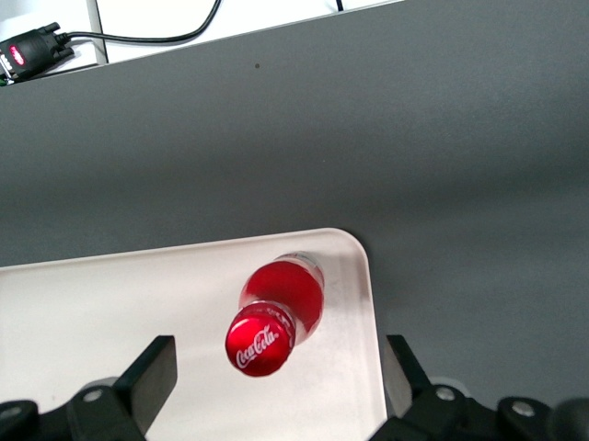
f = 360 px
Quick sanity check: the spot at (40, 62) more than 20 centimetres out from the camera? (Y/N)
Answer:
Y
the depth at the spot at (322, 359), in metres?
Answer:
roughly 0.318 metres
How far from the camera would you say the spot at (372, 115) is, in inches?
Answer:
roughly 12.7 inches
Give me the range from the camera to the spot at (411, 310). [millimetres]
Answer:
roughly 317 millimetres
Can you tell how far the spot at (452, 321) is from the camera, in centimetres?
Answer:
roughly 31.5 centimetres
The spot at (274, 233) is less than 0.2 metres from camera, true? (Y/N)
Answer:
N
